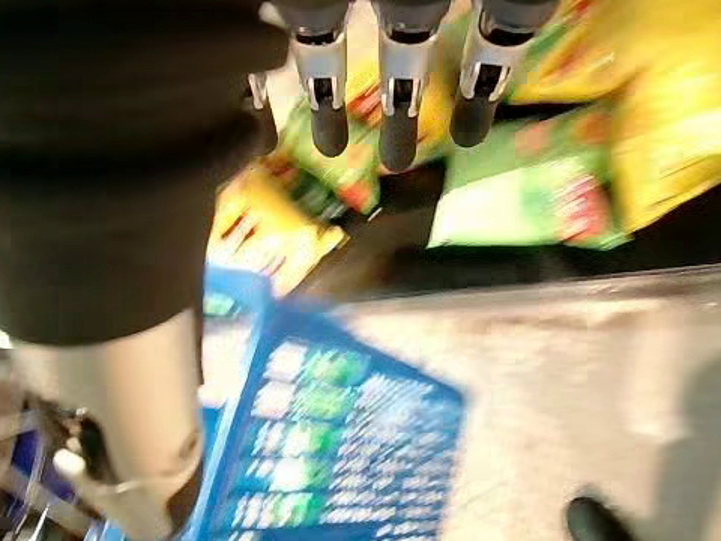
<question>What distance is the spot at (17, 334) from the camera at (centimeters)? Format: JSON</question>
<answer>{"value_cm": 6.5}</answer>
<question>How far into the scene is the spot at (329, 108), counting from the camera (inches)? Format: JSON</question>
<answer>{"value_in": 7.5}</answer>
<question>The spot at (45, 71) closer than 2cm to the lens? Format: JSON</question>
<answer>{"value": false}</answer>
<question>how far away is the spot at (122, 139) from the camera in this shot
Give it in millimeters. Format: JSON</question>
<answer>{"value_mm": 50}</answer>
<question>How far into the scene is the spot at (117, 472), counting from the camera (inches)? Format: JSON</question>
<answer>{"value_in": 3.4}</answer>
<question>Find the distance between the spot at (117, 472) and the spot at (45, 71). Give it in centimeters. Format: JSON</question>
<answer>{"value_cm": 7.3}</answer>
